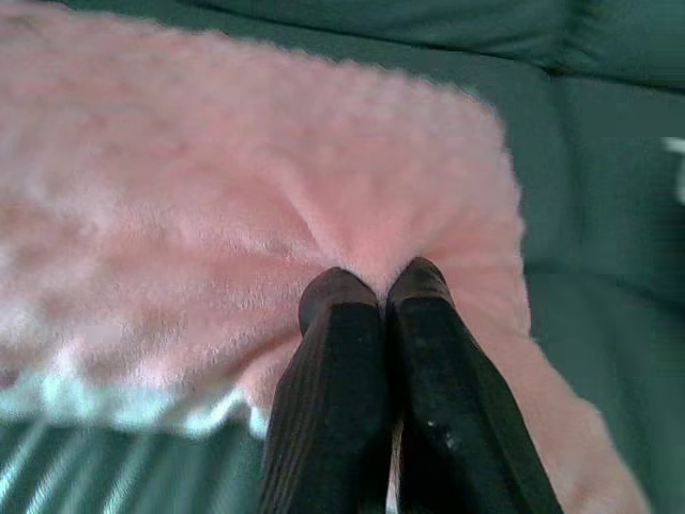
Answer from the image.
Input: Tell me the distance from the viewpoint to pixel x=15, y=441.
Output: The camera is separated from pixel x=15, y=441 by 169mm.
Input: Taking pixel x=147, y=315 as the reference, how far behind it is pixel x=362, y=164 in depth?
Output: Along the viewing axis, pixel x=362, y=164 lies beyond pixel x=147, y=315 by 38mm.
Input: I want to know how far pixel x=563, y=53 is from the camera.
Output: The z-distance from the camera to pixel x=563, y=53 is 443mm.
Input: Tell me the distance from the viewpoint to pixel x=99, y=443.
Output: The depth of pixel x=99, y=443 is 167mm.
